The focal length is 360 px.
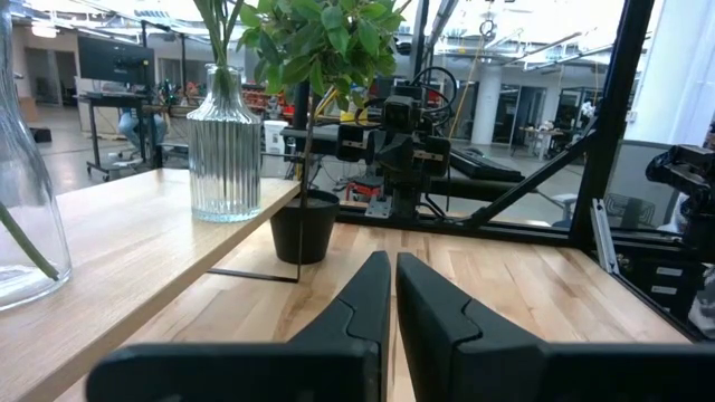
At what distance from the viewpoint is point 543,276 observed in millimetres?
589

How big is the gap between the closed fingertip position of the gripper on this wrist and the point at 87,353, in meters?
0.149

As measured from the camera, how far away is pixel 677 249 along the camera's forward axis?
704 mm

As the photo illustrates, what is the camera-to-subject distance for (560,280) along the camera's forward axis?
575mm

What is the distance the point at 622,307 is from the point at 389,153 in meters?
0.397

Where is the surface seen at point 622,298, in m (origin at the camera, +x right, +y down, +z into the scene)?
(0.387, 0.139, 0.529)

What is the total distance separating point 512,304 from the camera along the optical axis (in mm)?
497

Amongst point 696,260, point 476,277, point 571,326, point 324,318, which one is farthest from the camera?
point 696,260

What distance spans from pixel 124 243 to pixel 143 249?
1.9 cm

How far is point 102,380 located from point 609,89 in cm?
79.3

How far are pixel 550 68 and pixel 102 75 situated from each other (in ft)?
13.007

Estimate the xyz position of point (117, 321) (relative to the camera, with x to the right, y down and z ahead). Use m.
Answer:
(-0.121, 0.058, 0.178)

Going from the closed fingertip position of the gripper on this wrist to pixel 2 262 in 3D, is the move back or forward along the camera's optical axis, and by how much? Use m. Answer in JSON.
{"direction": "forward", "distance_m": 0.065}

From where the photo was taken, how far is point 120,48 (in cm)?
287.1

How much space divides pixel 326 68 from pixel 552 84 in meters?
3.703

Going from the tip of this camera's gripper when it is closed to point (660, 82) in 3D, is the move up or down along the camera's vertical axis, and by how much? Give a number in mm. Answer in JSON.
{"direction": "up", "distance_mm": 947}

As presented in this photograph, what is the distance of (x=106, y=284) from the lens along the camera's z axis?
0.699 ft

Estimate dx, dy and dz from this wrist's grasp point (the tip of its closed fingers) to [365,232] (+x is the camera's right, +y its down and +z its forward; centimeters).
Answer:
(0.0, 3.8, 63.4)

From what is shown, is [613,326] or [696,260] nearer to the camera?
[613,326]

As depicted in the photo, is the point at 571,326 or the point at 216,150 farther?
the point at 571,326

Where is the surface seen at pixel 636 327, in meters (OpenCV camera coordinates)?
(0.353, 0.158, 0.458)

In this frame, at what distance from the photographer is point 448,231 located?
0.761 metres

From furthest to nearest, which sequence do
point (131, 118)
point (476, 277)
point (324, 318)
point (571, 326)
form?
point (131, 118) → point (476, 277) → point (571, 326) → point (324, 318)

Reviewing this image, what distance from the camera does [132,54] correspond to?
293.5 centimetres

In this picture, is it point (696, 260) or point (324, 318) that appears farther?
point (696, 260)

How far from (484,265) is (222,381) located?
2.077ft

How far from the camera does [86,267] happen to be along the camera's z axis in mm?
232
